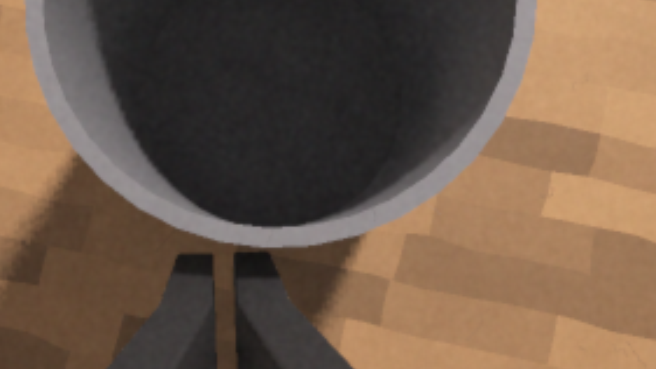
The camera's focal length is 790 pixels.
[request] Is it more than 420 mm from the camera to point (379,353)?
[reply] No.
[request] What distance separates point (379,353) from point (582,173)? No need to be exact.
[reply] Somewhere around 75 mm.
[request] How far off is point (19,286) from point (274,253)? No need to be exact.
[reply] Somewhere around 74 mm.
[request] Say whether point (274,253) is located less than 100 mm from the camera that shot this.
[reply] No.
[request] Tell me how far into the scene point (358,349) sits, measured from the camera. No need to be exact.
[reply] Approximately 226 mm.
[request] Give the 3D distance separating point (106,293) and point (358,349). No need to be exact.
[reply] It's about 73 mm.
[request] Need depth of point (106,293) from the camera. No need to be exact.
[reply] It's roughly 221 mm from the lens.
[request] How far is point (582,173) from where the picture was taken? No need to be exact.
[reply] 234 mm from the camera.
